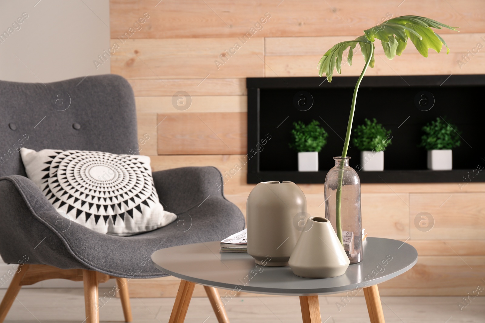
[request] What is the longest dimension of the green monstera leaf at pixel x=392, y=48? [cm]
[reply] 48 cm
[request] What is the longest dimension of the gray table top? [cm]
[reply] 55 cm
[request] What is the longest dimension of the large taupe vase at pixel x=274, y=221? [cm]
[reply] 18 cm
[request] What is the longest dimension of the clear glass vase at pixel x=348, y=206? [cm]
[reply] 24 cm
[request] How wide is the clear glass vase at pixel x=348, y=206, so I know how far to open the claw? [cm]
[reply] 8 cm
